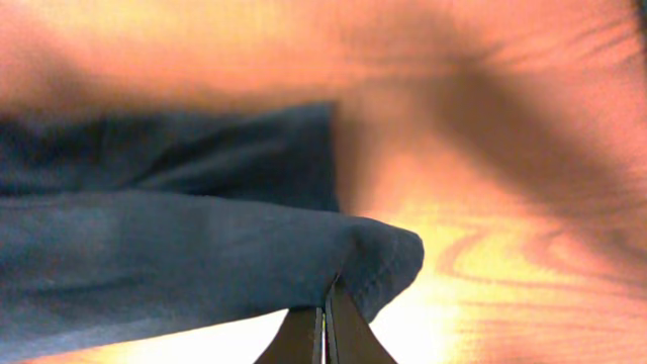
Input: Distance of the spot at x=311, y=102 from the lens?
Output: 387 mm.
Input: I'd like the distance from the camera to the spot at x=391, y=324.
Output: 334 mm.
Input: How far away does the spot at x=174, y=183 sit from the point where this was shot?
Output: 383 mm.
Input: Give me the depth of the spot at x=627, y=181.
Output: 332 mm.
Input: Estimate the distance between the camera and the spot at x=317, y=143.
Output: 377 mm.
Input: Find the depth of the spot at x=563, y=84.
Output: 356 mm.
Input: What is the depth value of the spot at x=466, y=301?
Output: 330 mm.
